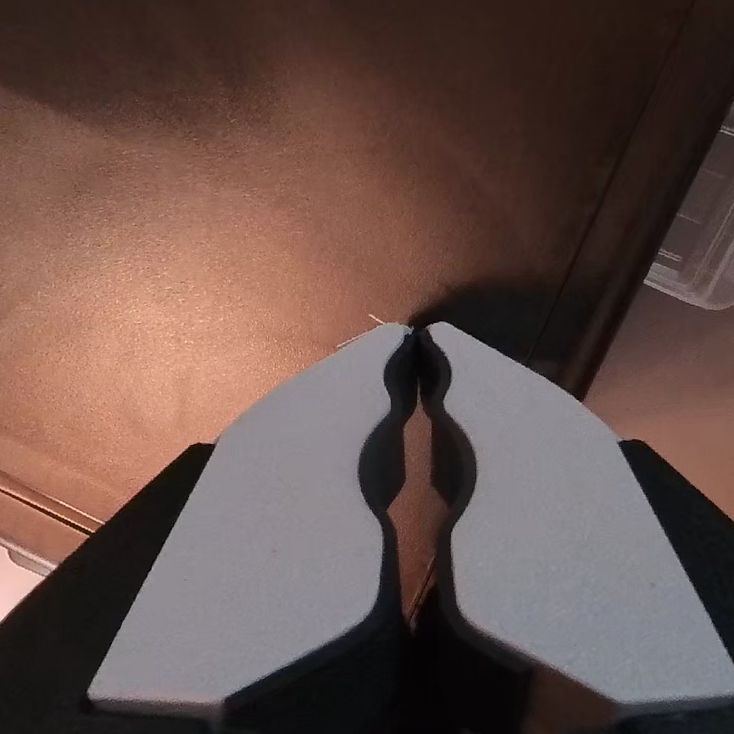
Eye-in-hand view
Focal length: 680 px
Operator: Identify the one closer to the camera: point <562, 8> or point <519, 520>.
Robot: Point <519, 520> is closer to the camera.
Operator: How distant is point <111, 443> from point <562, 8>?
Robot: Somewhere around 142 mm.
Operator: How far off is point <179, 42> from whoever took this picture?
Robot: Point <179, 42> sits about 146 mm away.
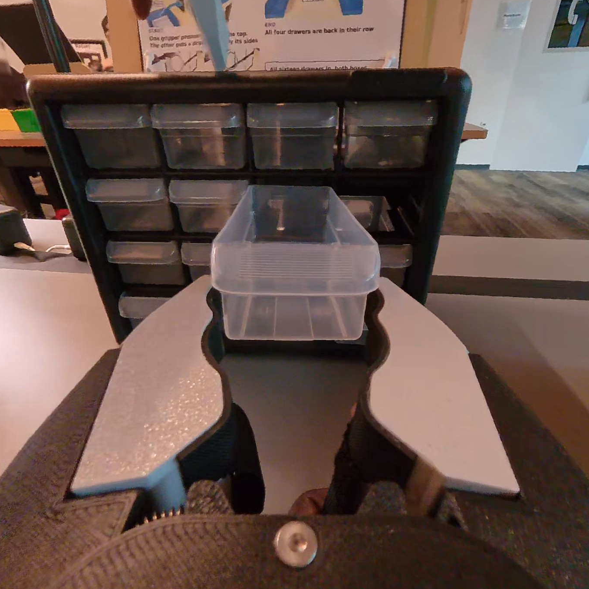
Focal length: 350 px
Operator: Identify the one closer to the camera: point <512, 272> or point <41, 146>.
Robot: Point <512, 272> is closer to the camera.
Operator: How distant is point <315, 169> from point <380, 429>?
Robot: Somewhere around 203 mm.
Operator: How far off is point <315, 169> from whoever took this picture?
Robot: Point <315, 169> sits about 239 mm away.
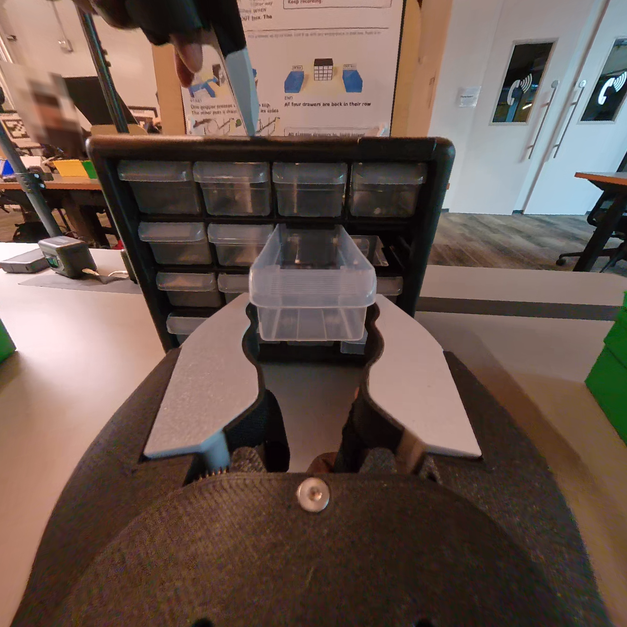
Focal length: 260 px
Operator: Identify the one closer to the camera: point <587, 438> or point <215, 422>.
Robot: Point <215, 422> is closer to the camera.
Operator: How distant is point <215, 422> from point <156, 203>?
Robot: Somewhere around 221 mm.
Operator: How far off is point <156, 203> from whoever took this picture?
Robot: Point <156, 203> sits about 220 mm away.
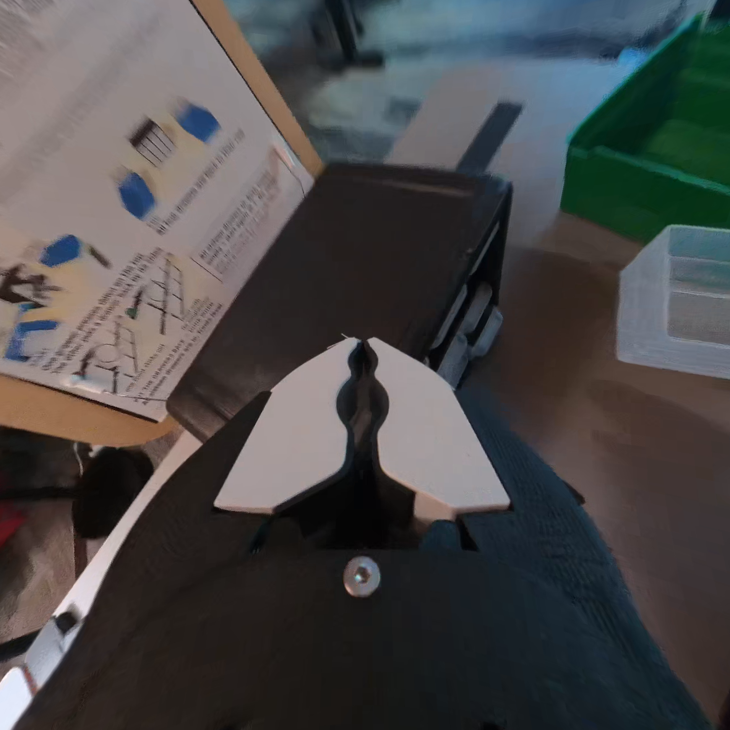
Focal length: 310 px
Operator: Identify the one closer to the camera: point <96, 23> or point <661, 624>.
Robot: Point <96, 23> is closer to the camera.
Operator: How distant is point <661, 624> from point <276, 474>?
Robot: Somewhere around 385 mm.
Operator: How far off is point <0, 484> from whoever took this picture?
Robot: Point <0, 484> sits about 1566 mm away.
